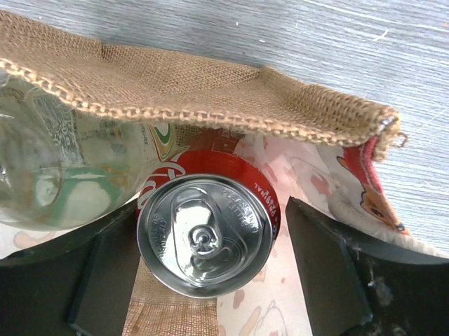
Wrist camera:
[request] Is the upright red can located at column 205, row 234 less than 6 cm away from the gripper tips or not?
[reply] Yes
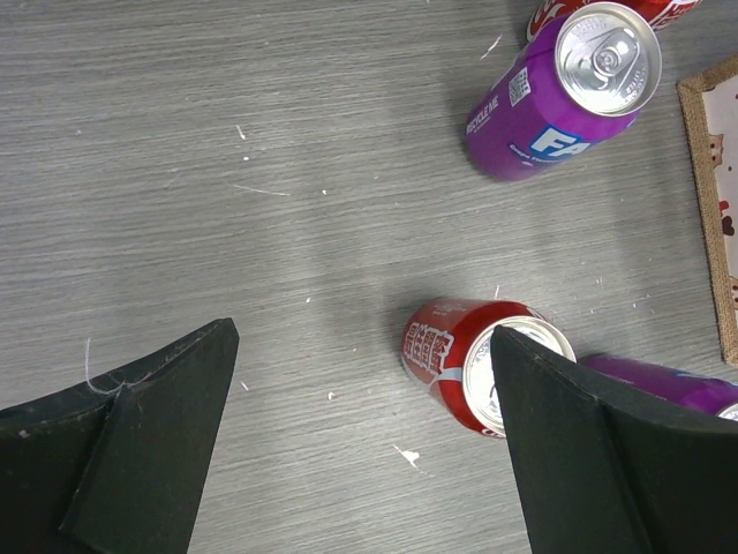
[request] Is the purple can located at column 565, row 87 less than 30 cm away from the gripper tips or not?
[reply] Yes
